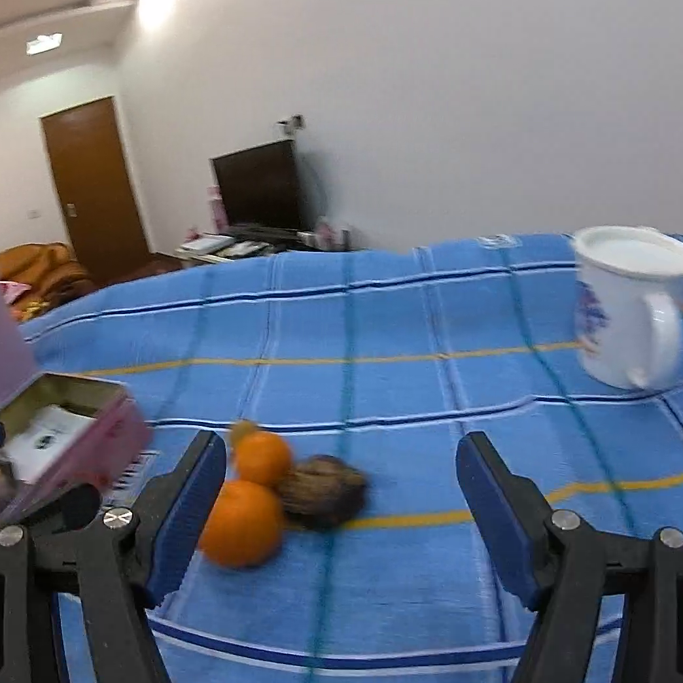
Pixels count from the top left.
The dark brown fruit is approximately 45 millimetres in width.
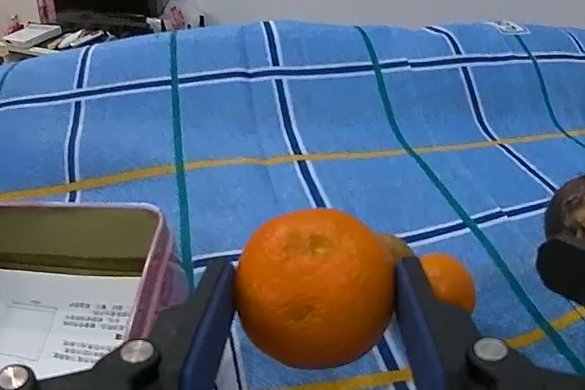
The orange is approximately 42 millimetres in width.
